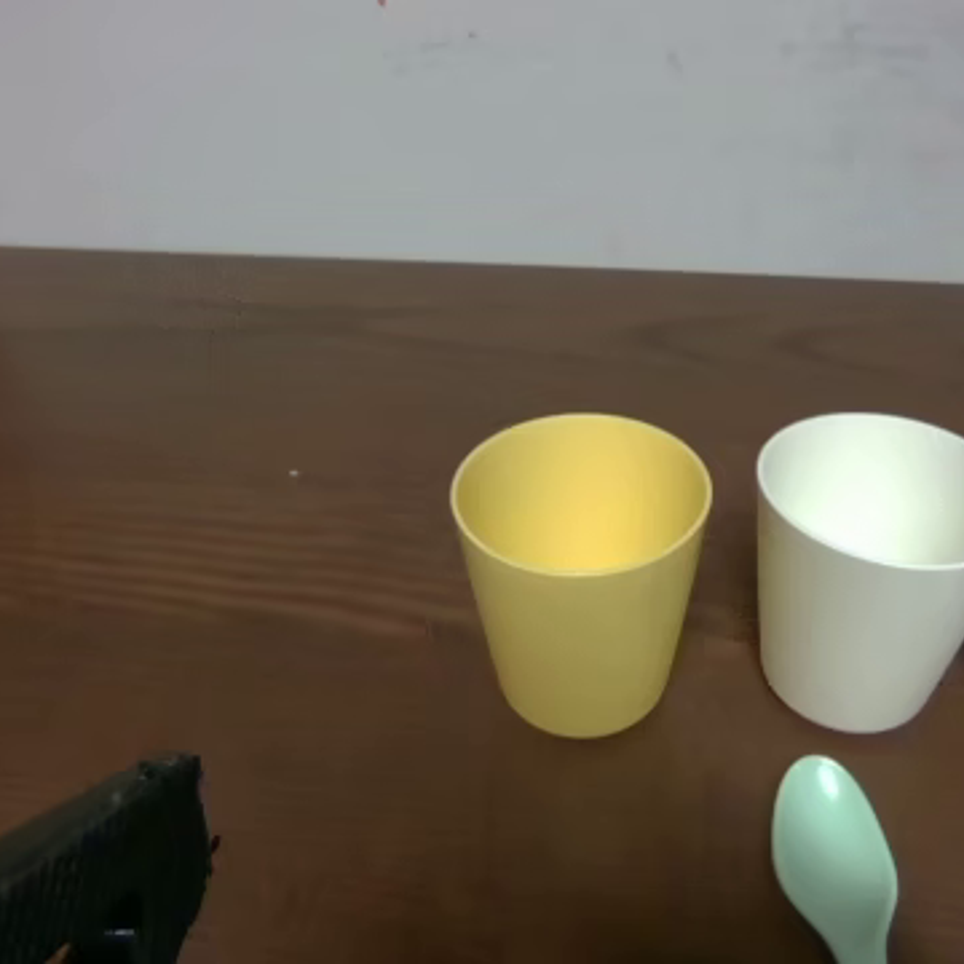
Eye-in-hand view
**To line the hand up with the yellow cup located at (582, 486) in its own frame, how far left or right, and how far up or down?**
0.007 m left / 0.057 m down

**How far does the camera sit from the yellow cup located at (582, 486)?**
0.293 m

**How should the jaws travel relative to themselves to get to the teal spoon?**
0.064 m right / 0.125 m down / 0.099 m forward

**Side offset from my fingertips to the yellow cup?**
0.007 m left

